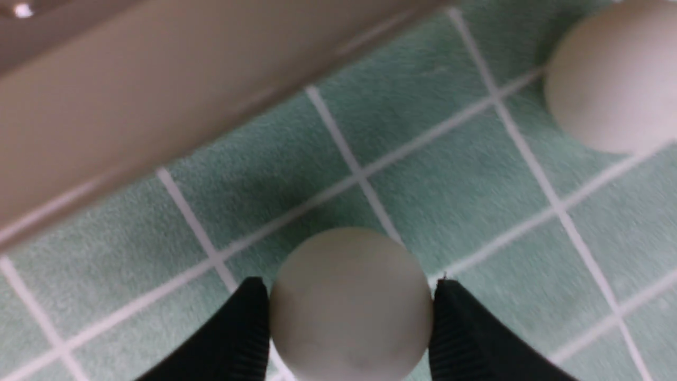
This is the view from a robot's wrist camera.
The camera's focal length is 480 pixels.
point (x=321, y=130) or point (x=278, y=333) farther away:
point (x=321, y=130)
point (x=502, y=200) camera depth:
14.1 cm
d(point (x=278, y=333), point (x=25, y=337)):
7.2 cm
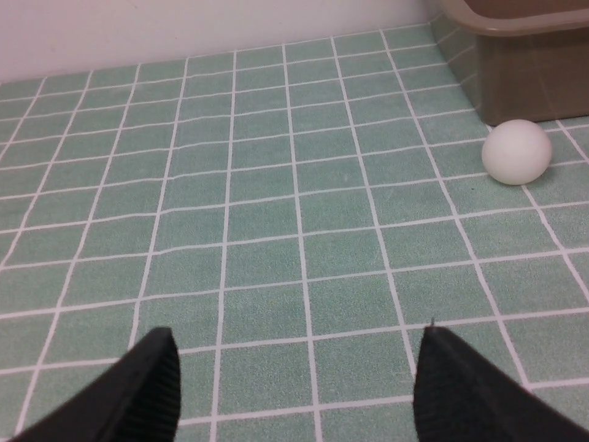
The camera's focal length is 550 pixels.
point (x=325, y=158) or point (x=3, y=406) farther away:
point (x=325, y=158)
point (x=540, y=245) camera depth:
31.9 cm
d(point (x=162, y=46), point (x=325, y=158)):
25.4 cm
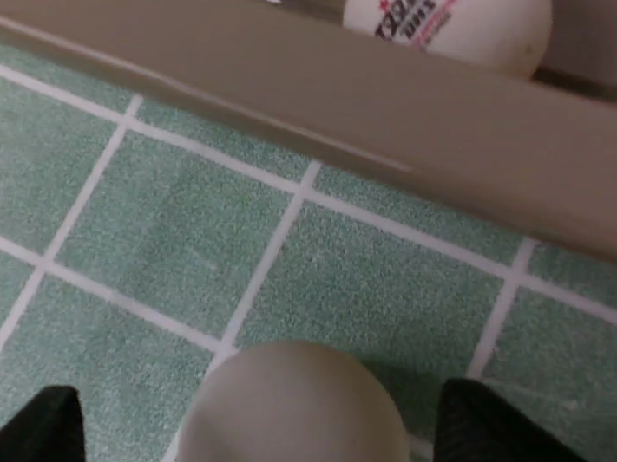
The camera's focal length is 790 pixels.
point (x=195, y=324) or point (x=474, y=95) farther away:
point (x=195, y=324)
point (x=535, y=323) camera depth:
18.2 cm
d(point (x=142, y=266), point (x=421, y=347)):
7.1 cm
